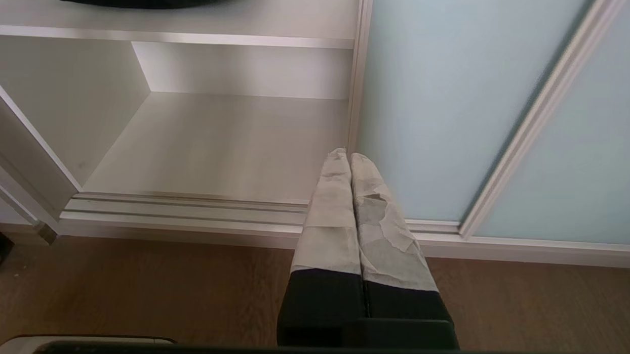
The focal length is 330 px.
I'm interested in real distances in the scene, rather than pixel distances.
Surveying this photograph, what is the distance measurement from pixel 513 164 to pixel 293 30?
48.6 centimetres

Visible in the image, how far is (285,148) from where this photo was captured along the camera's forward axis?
1014 millimetres

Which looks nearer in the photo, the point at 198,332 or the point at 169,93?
the point at 198,332

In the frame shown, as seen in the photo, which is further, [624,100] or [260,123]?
[260,123]

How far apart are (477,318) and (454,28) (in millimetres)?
670

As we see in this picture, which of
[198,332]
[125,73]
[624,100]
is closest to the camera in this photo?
[624,100]

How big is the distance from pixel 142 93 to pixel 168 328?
814mm

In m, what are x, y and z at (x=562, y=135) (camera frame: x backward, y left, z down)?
(-0.588, -0.444, -0.074)

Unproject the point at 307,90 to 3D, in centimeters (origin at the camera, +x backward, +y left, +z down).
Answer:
(-117.0, 2.6, -30.5)

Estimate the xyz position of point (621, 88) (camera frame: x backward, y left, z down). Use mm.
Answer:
(-515, -480, -139)

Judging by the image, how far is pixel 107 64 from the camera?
3.233 ft

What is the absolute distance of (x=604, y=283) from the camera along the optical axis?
0.868 metres

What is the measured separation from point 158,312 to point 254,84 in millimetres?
772

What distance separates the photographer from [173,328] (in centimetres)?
73.8

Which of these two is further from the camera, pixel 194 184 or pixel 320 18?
pixel 194 184

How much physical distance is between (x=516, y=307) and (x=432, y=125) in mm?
556

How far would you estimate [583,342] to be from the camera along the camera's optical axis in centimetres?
76.1

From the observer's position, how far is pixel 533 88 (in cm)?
52.6

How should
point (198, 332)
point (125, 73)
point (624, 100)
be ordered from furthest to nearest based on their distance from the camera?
point (125, 73)
point (198, 332)
point (624, 100)

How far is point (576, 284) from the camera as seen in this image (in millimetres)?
861

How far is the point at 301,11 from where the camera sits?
2.021 ft

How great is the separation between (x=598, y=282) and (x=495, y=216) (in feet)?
1.305

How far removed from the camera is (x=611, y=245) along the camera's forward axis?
33.00 inches
